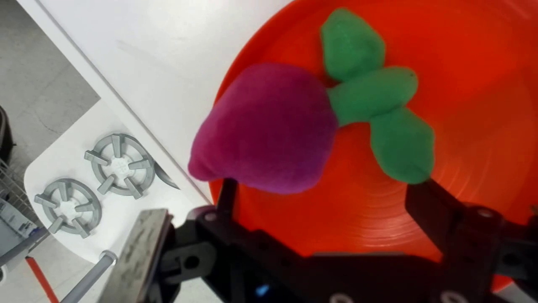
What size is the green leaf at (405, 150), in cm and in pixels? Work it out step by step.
True size ≈ 3.6 cm
Edges: (392, 111), (416, 183)
Size in pixels = sqrt((416 - 392)^2 + (183 - 111)^2) = 76 px
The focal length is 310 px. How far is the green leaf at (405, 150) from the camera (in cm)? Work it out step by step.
Depth = focal length * true size / size in pixels = 310 * 3.6 / 76 = 14.7 cm
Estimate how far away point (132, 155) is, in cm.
61.7
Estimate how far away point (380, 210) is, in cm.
18.0
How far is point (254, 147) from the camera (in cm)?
14.0
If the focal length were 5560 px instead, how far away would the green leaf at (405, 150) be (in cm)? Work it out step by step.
Depth = focal length * true size / size in pixels = 5560 * 3.6 / 76 = 263.4 cm
